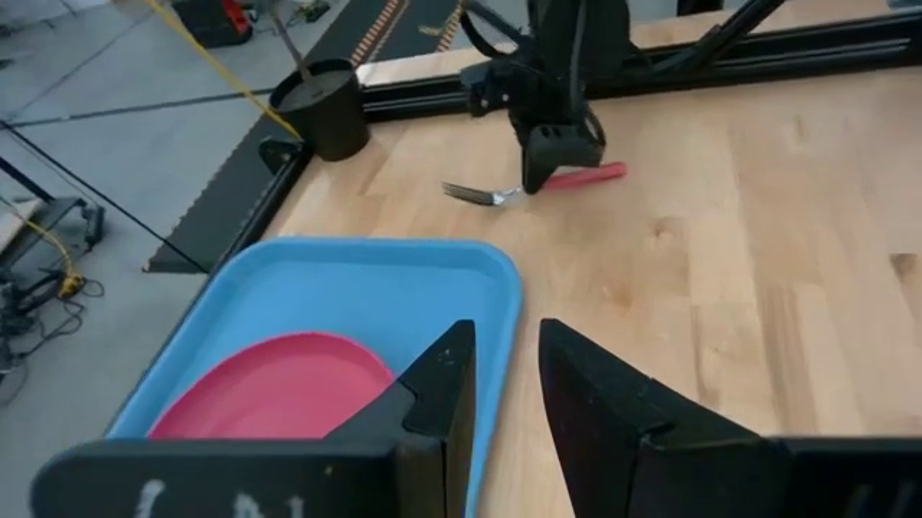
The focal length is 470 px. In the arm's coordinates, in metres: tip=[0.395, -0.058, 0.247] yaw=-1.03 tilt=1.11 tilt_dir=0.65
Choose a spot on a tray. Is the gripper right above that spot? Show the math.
Tray: pixel (382, 292)
Spot straight below the gripper: below the image
Error right in the image ~ -0.154 m
Error up in the image ~ 0.241 m
Image right, in the arm's axes = (cos(yaw), sin(yaw)) = (cos(-1.03), sin(-1.03)) = (0.515, -0.857)
Image up, in the arm's axes = (-sin(yaw), cos(yaw)) = (0.857, 0.515)
Move = error right * image right + error up * image up = -0.154 * (0.515, -0.857) + 0.241 * (0.857, 0.515) = (0.127, 0.256) m
New position = tip + move = (0.395, -0.058) + (0.127, 0.256) = (0.522, 0.198) m
Distance to move = sqrt(0.127**2 + 0.256**2) = 0.286 m
Lined up (within 0.02 m)? 0.286 >= 0.02, so no
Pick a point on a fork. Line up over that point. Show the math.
Fork: pixel (487, 199)
Spot straight below the gripper: below the image
Error right in the image ~ -0.040 m
Error up in the image ~ 0.343 m
Image right, in the arm's axes = (cos(yaw), sin(yaw)) = (cos(-1.03), sin(-1.03)) = (0.515, -0.857)
Image up, in the arm's axes = (-sin(yaw), cos(yaw)) = (0.857, 0.515)
Move = error right * image right + error up * image up = -0.040 * (0.515, -0.857) + 0.343 * (0.857, 0.515) = (0.273, 0.211) m
New position = tip + move = (0.395, -0.058) + (0.273, 0.211) = (0.668, 0.153) m
Distance to move = sqrt(0.273**2 + 0.211**2) = 0.345 m
Lined up before the move (within 0.02 m)? 0.345 >= 0.02, so no
